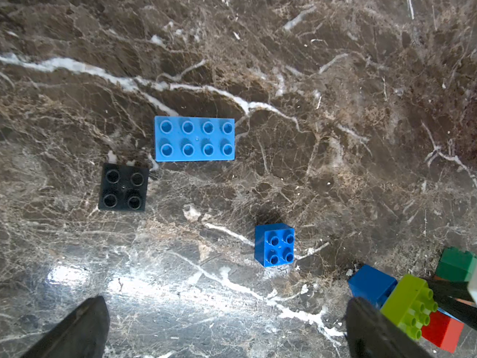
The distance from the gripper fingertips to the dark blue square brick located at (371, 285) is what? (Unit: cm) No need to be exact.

25 cm

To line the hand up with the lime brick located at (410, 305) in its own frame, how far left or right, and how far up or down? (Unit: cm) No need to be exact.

17 cm to the right, 12 cm down

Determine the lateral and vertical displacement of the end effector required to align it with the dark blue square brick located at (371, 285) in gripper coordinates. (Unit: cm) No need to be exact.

16 cm to the right, 14 cm down

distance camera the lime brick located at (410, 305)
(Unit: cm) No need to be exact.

23 cm

